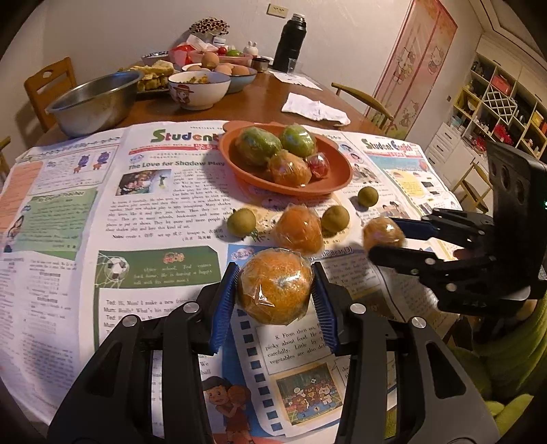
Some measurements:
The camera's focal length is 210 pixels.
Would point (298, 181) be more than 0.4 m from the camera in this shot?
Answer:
nope
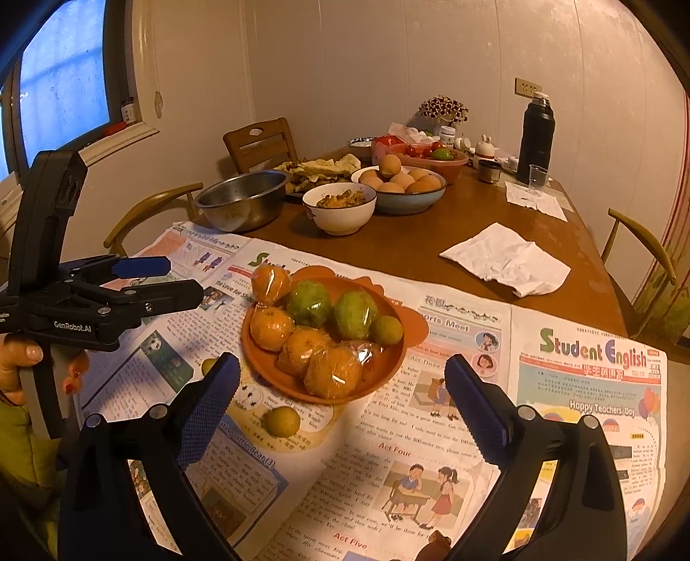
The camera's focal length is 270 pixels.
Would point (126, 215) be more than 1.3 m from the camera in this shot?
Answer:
nope
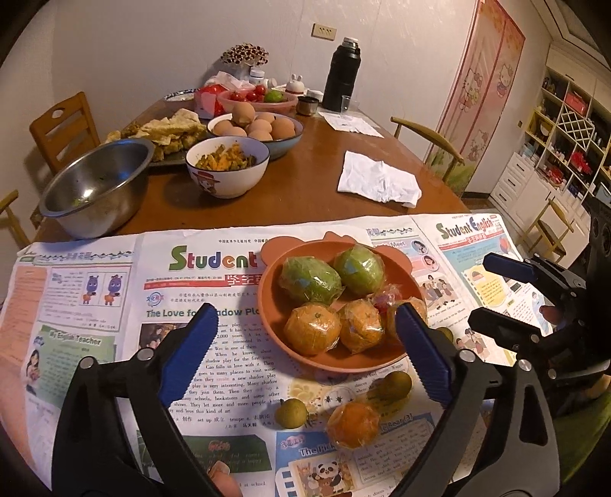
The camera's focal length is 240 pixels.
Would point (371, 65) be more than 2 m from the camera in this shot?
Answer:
nope
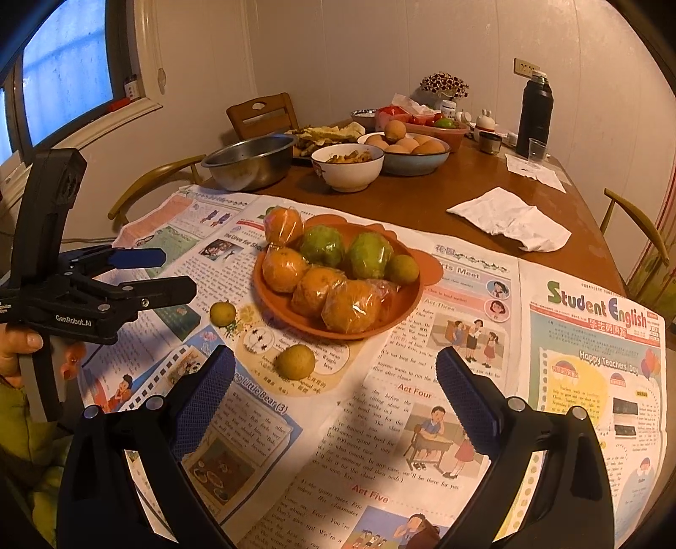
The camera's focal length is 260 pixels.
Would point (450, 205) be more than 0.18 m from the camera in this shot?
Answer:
yep
